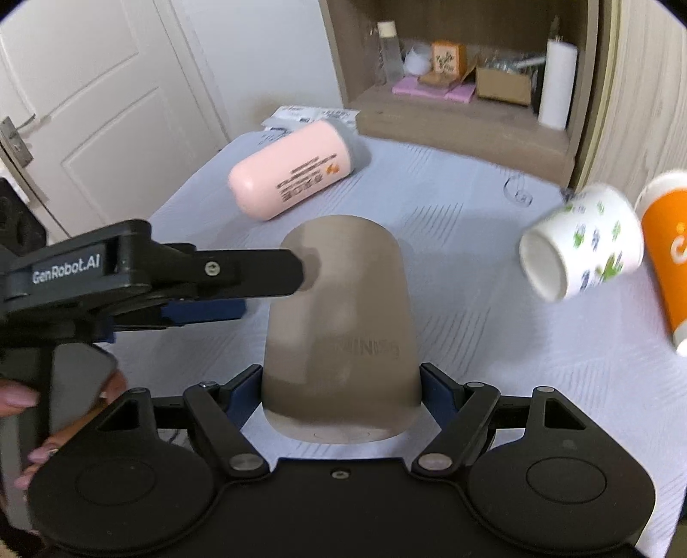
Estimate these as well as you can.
Taking its longest dimension, the taupe cup measures about 3.8 inches.
To fit around the taupe cup, the fingers should spread 2.4 inches.
The range from the camera to the pink bottle is 9.8 inches.
Measured from the camera, the farther of the white floral mug and the pale bedspread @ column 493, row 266 is the pale bedspread.
The segment joining the pink bottle @ column 296, row 170 and the pale bedspread has a length of 6.8 inches.
